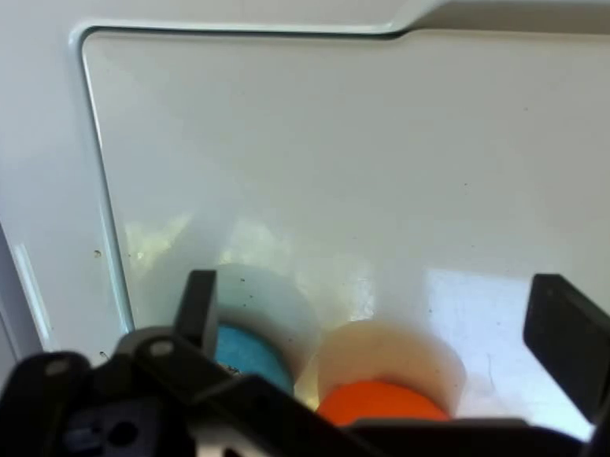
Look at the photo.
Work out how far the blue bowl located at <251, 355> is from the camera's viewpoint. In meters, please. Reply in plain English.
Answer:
Roughly 0.375 meters from the viewpoint.
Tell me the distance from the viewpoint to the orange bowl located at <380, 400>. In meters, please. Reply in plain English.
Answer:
Approximately 0.380 meters.
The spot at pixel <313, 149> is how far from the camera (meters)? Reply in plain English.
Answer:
0.320 meters, roughly.
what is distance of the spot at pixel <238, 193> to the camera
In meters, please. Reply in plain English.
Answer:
About 0.345 meters from the camera.
